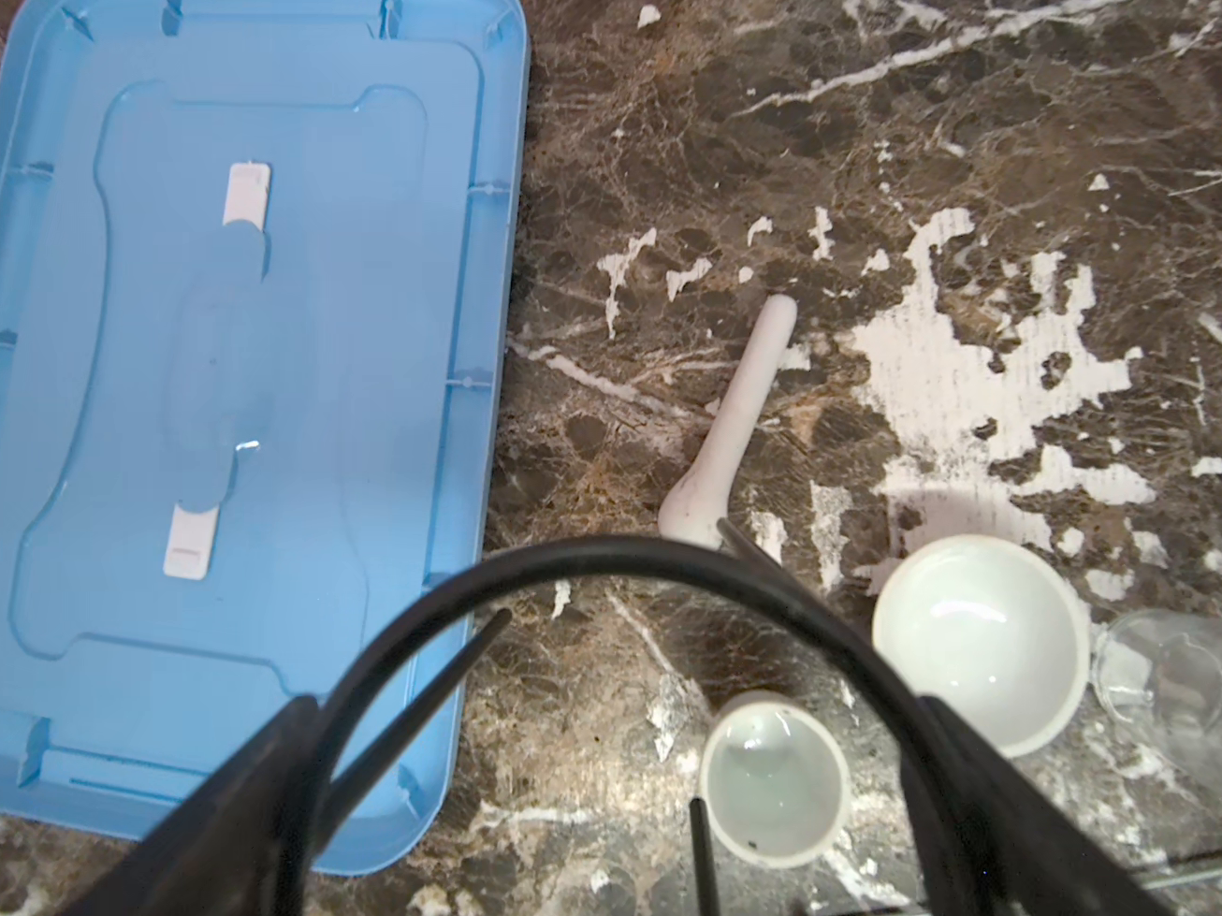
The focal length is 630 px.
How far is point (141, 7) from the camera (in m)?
0.292
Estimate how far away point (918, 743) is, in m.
0.086
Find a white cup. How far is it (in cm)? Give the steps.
Location: (772, 762)
Endpoints: (702, 758), (848, 806)
Apparent size = √((848 - 702)² + (806 - 758)²) = 154 px
Actual size ≈ 4.5 cm
Distance from the camera = focal length × actual size / apparent size = 630 × 4.5 / 154 = 18.4 cm
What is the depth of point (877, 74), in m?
0.257
